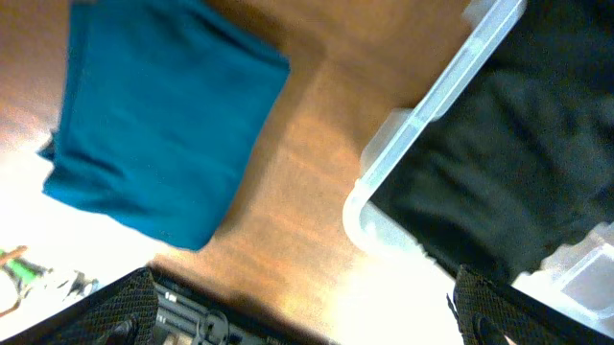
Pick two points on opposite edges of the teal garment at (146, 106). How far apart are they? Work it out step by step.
True size ~ 18.5 cm
Edges: (67, 76), (251, 148)
Size in pixels = sqrt((251 - 67)**2 + (148 - 76)**2) = 198 px
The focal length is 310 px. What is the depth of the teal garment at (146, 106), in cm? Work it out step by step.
Depth = focal length * true size / size in pixels = 310 * 18.5 / 198 = 29.0 cm
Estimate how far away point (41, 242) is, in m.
0.40
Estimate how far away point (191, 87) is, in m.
0.27
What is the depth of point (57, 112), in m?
0.34
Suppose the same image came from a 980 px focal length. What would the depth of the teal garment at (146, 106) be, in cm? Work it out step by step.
Depth = focal length * true size / size in pixels = 980 * 18.5 / 198 = 91.6 cm
